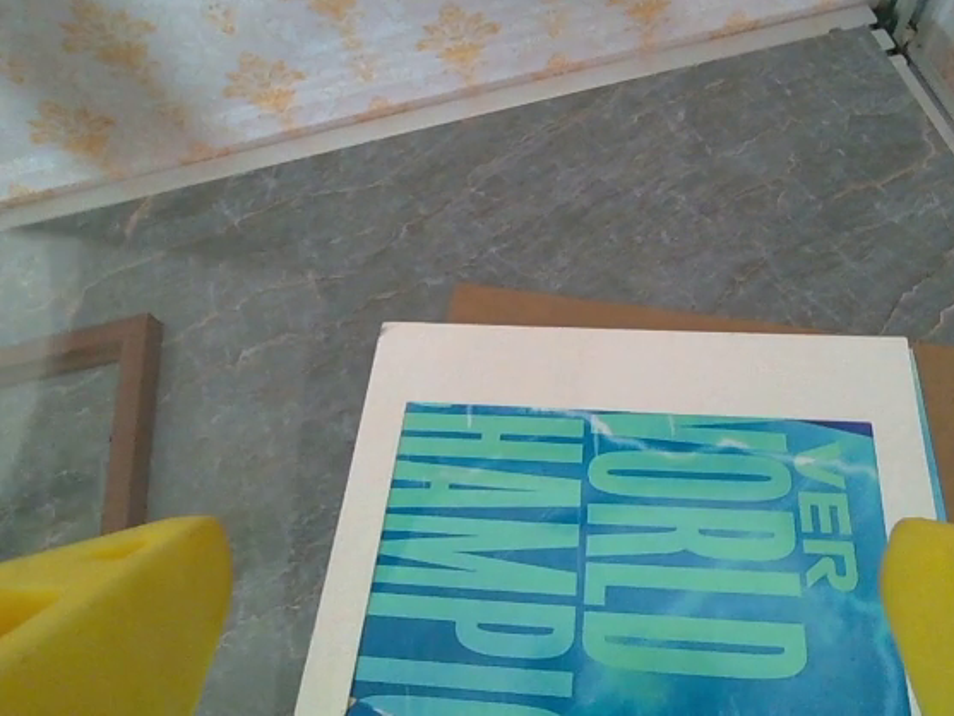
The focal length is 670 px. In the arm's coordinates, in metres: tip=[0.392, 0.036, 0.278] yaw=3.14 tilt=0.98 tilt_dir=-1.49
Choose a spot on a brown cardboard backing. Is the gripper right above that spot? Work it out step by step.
Brown cardboard backing: pixel (953, 372)
Going straight down, the gripper lands at: (628, 644)
Gap right in the image ≈ 0.184 m
Gap up in the image ≈ 0.129 m
Image right, in the arm's axes = (cos(yaw), sin(yaw)) = (cos(3.14), sin(3.14)) = (-1.000, 0.002)
Image up, in the arm's axes = (-sin(yaw), cos(yaw)) = (-0.002, -1.000)
Move = gap right · image right + gap up · image up = 0.184 · (-1.000, 0.002) + 0.129 · (-0.002, -1.000) = (-0.184, -0.129) m
Target = tip + move = (0.392, 0.036) + (-0.184, -0.129) = (0.208, -0.093) m
Length of the move = √((-0.184)² + (-0.129)²) = 0.225 m
Lined up (within 0.02 m)? 0.225 ≥ 0.02, so no
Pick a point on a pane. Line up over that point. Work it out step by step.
Pane: pixel (55, 420)
Going straight down, the gripper lands at: (628, 644)
Gap right in the image ≈ -0.342 m
Gap up in the image ≈ 0.124 m
Image right, in the arm's axes = (cos(yaw), sin(yaw)) = (cos(3.14), sin(3.14)) = (-1.000, 0.002)
Image up, in the arm's axes = (-sin(yaw), cos(yaw)) = (-0.002, -1.000)
Move = gap right · image right + gap up · image up = -0.342 · (-1.000, 0.002) + 0.124 · (-0.002, -1.000) = (0.342, -0.125) m
Target = tip + move = (0.392, 0.036) + (0.342, -0.125) = (0.734, -0.089) m
Length of the move = √(0.342² + (-0.125)²) = 0.364 m
Lined up before moving (within 0.02 m)? 0.364 ≥ 0.02, so no
